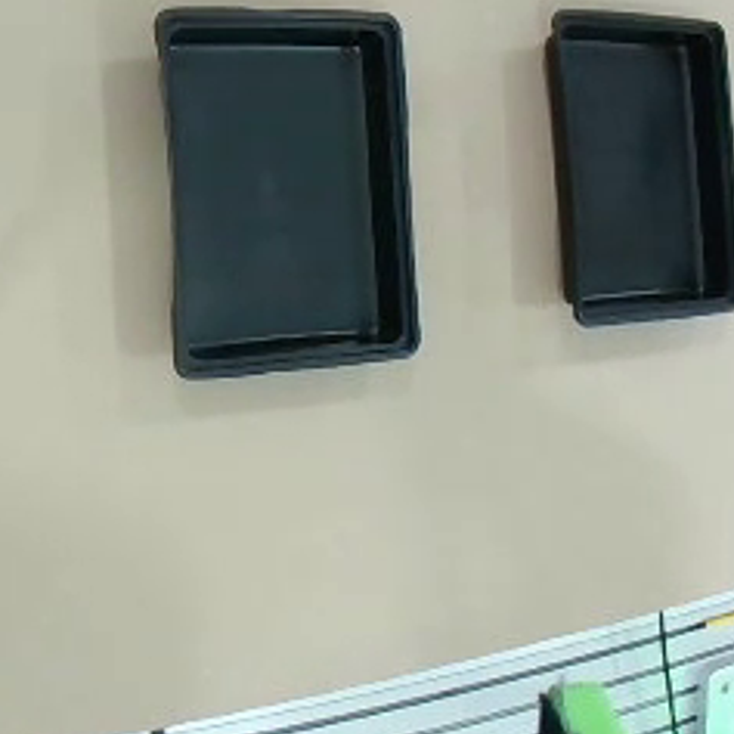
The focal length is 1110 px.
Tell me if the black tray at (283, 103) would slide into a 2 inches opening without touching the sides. No.
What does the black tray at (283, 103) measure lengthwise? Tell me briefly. Estimated 7.4 inches.
